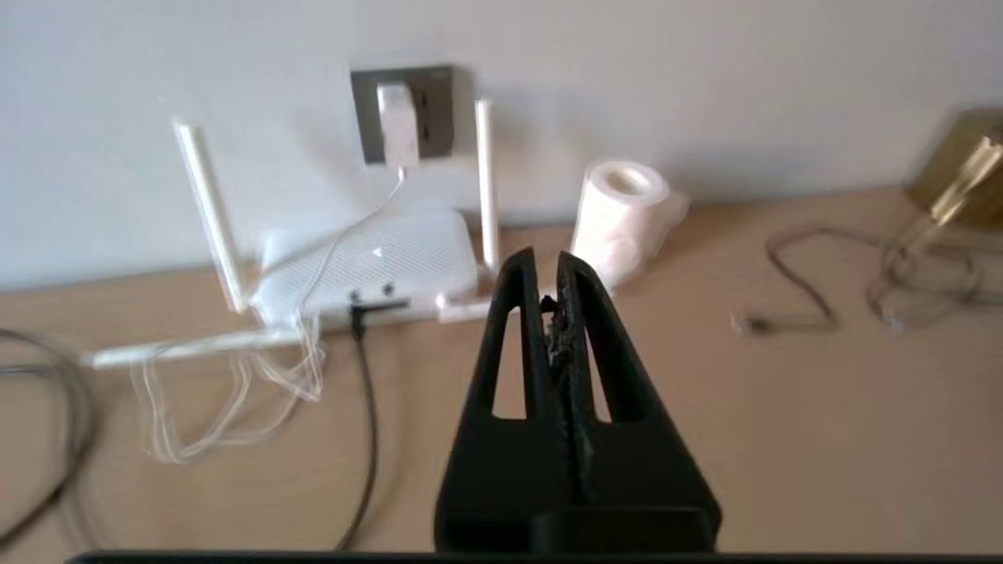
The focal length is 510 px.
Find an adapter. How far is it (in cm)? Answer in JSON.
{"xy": [398, 126], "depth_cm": 43.9}
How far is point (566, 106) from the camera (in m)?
0.50
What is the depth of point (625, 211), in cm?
47.6
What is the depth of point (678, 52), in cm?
48.9
